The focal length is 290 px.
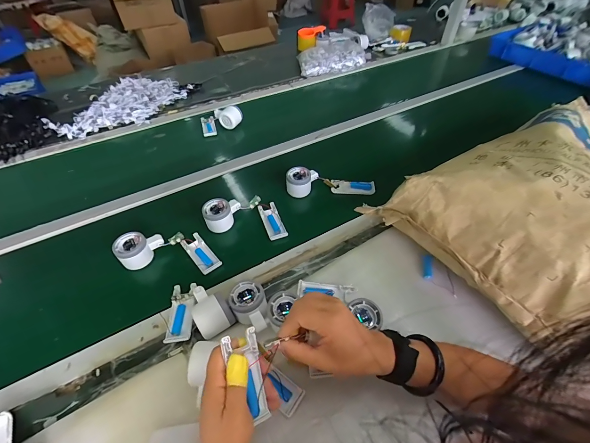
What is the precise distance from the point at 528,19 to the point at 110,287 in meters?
2.089

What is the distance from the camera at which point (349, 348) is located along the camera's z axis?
1.015 ft

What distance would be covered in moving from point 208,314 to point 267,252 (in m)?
0.190

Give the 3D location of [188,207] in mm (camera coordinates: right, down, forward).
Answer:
(-295, -39, 796)

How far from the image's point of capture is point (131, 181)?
77.5 cm

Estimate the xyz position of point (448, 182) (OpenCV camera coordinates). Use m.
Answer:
(0.241, -0.061, 0.453)

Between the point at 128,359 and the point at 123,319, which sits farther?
the point at 123,319

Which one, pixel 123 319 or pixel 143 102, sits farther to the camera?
pixel 143 102

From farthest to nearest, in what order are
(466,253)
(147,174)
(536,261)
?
(147,174) > (466,253) > (536,261)

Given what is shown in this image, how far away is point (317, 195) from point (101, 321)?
0.592 m

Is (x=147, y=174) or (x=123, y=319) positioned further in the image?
(x=147, y=174)

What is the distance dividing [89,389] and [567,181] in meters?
0.761

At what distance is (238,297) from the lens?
0.466 m

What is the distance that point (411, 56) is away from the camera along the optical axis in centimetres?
132.0

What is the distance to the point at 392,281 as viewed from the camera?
0.543 meters

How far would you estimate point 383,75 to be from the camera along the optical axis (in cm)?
145.3

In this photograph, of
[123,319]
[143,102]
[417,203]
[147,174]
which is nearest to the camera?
[417,203]

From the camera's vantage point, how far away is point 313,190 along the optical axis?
707 mm

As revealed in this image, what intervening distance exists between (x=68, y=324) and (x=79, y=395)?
0.278m

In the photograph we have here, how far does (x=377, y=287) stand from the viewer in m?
0.546

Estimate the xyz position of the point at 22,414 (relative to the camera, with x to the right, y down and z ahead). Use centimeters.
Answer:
(-37.8, 26.9, 39.8)

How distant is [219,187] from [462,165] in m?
0.603

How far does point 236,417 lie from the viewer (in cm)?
27.9
